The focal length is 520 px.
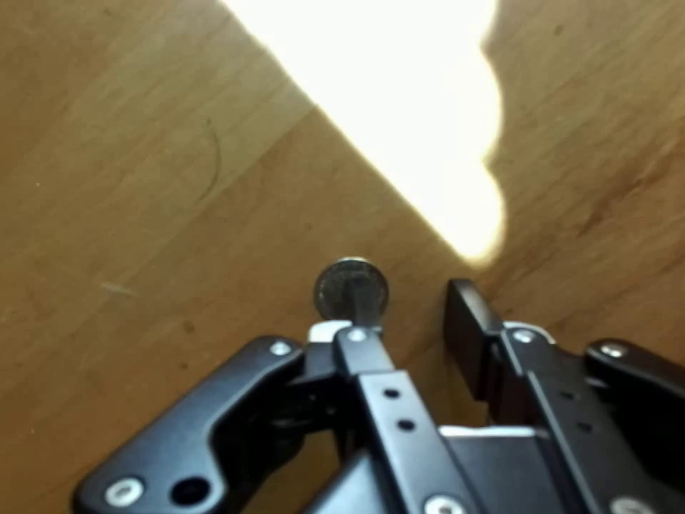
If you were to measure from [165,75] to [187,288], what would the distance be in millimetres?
66

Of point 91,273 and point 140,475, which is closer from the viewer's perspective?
point 140,475

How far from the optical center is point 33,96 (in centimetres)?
14.8

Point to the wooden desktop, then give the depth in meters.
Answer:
[65, 364], 0.178 meters

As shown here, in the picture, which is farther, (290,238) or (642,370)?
(290,238)

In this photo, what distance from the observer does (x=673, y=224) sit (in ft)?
0.545

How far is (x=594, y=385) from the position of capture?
0.119 m

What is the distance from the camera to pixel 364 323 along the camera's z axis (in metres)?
0.136

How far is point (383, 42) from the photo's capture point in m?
0.146

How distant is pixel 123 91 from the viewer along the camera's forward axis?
148mm

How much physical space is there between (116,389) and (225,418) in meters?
0.107

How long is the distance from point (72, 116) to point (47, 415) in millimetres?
110

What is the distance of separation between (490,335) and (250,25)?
0.105 m

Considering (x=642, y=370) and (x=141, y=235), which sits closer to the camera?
(x=642, y=370)

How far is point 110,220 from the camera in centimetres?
16.1

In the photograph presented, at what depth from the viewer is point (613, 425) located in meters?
0.092

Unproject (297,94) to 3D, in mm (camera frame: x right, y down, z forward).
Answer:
(-13, -47, 150)

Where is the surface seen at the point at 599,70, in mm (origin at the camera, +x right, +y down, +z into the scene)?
(71, -52, 150)
